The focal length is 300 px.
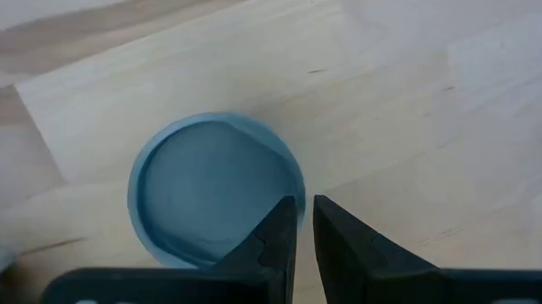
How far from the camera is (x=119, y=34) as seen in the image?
0.125 metres

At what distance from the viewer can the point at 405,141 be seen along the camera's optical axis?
0.480 feet

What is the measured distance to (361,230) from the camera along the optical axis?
2.98 inches

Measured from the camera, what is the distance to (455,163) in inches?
5.95

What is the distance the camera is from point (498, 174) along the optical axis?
0.507 ft

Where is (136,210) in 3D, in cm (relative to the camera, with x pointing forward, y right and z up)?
(12.1, -5.5, -2.4)

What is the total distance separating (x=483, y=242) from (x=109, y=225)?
195mm

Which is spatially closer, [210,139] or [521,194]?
[210,139]

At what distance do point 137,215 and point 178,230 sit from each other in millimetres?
18

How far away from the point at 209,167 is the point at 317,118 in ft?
0.180

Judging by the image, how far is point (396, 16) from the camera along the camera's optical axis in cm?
13.5

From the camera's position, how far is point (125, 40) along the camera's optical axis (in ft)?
0.413

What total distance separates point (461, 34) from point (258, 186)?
0.392 feet

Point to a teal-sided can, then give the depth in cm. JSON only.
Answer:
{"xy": [213, 190], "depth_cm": 12.8}

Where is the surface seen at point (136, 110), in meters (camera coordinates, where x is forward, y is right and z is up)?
(0.131, -0.059, 0.018)

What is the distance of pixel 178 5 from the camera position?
125 mm

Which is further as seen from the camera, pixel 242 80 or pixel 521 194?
pixel 521 194
